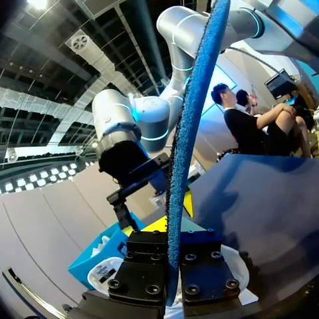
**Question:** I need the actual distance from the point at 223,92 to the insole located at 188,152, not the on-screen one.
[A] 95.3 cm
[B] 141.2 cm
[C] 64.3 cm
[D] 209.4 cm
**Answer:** [B]

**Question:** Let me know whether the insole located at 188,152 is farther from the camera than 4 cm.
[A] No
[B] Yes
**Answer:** [B]

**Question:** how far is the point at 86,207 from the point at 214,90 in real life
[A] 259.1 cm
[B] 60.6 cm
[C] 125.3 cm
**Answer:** [A]

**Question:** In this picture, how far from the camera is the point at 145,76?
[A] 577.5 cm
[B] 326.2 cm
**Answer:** [A]

